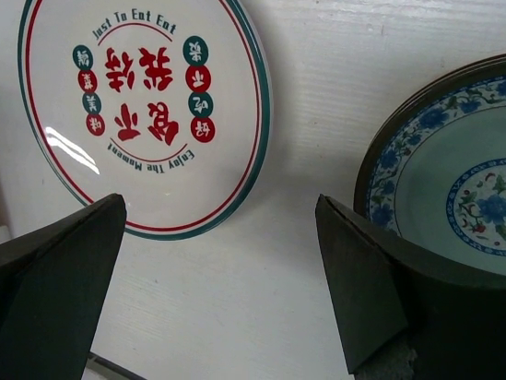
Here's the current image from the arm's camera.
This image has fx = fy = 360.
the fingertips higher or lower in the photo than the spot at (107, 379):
higher
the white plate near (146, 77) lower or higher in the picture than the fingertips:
higher
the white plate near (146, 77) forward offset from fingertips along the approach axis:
117 millimeters
